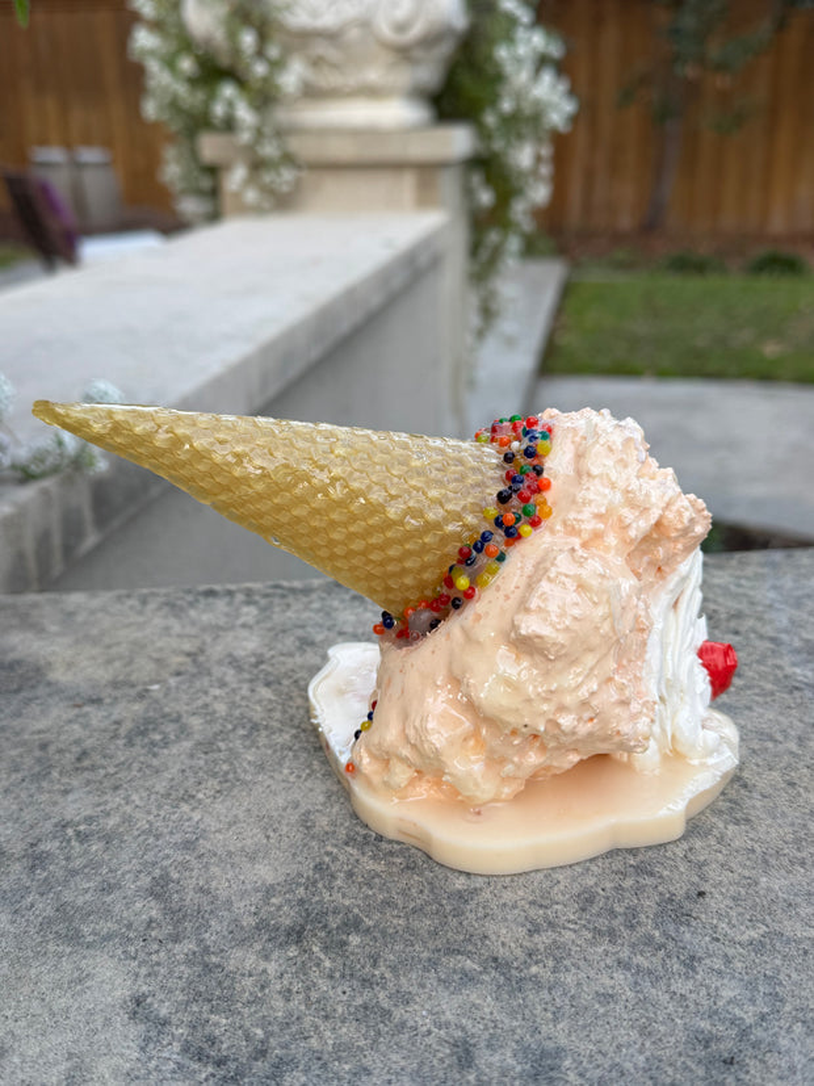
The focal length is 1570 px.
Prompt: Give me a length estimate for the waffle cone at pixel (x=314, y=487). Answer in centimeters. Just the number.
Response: 14.7

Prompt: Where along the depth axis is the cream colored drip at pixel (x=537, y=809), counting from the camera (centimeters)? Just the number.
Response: 49.9

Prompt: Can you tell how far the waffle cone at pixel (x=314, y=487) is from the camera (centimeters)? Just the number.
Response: 50.0

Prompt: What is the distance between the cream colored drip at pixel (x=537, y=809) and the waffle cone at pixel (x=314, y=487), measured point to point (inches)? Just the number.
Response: 4.9

